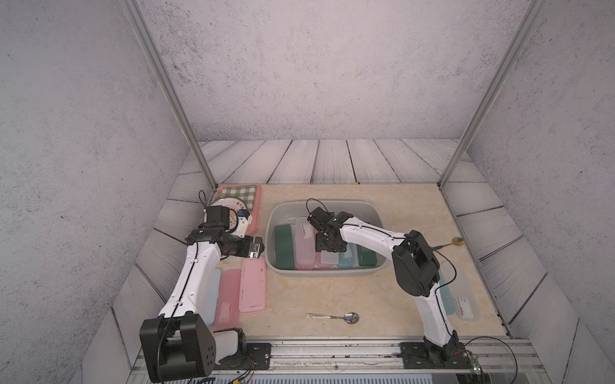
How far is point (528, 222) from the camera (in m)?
0.77
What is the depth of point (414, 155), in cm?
114.5
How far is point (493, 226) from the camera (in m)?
0.92
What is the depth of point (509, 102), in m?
0.84
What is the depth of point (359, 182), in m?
1.26
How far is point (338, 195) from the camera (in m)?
1.20
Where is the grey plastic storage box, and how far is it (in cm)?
(287, 245), 96.5 cm
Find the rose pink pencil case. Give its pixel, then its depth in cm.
(227, 311), 82.4 cm
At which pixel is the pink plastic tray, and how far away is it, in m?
(254, 213), 1.110 m
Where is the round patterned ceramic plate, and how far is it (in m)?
(233, 204), 1.121 m
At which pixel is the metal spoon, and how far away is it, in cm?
(352, 318), 79.6 cm
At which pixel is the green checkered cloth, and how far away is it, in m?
(246, 193), 1.185 m
